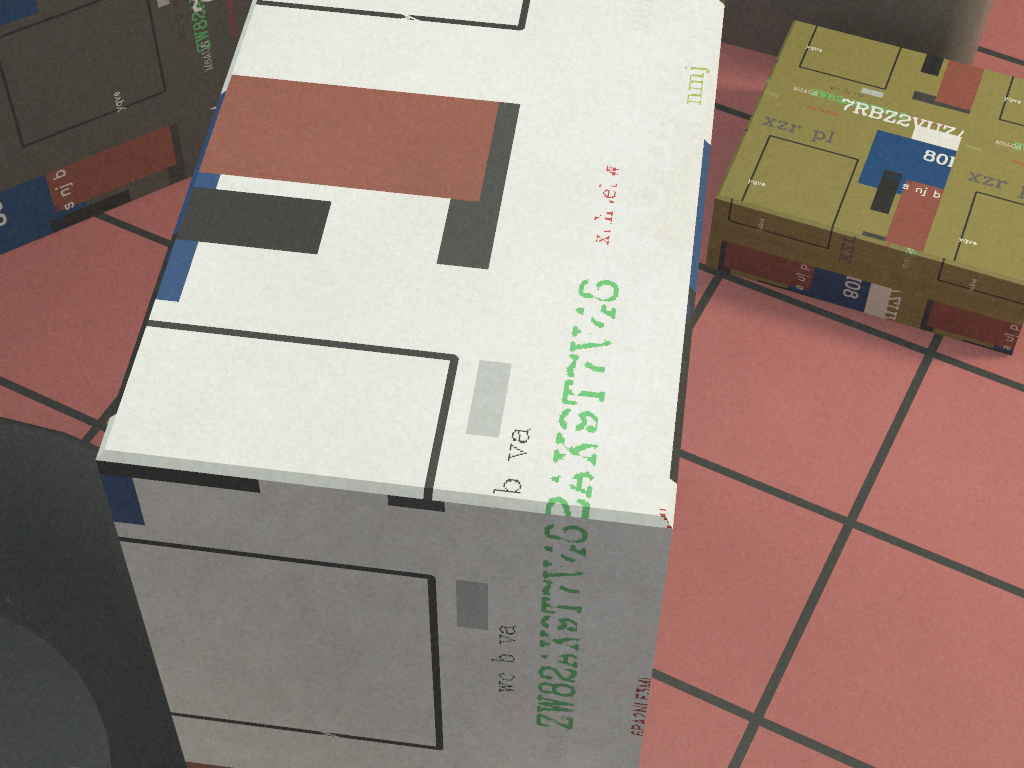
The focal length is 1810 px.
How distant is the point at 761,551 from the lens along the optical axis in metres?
0.419

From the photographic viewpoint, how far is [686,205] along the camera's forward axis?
0.635ft

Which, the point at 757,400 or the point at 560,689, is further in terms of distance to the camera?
the point at 757,400

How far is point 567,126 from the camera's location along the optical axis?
20.1cm

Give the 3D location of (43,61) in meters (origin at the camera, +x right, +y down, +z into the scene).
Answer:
(-0.113, -0.078, 0.435)

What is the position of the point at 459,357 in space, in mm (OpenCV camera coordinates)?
(-5, -3, 180)

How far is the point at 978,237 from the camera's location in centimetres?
44.3

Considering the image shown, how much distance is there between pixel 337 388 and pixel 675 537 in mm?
252

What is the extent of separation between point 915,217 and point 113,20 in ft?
0.662

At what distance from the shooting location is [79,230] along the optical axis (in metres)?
0.478

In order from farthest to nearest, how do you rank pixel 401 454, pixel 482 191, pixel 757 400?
pixel 757 400 → pixel 482 191 → pixel 401 454

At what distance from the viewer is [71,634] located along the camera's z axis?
397 mm

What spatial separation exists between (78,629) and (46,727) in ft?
0.075

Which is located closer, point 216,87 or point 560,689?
point 560,689

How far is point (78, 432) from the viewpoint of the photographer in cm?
43.8

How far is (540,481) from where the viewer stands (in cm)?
17.1

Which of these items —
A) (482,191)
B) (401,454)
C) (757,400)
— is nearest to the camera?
(401,454)

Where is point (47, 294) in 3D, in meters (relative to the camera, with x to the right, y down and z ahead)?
(-0.119, -0.023, 0.465)

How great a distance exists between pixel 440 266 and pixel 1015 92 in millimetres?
325

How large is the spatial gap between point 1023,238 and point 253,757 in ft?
0.930

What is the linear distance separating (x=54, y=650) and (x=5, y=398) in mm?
76

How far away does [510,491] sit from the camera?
17.1cm

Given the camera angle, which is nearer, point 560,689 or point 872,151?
point 560,689
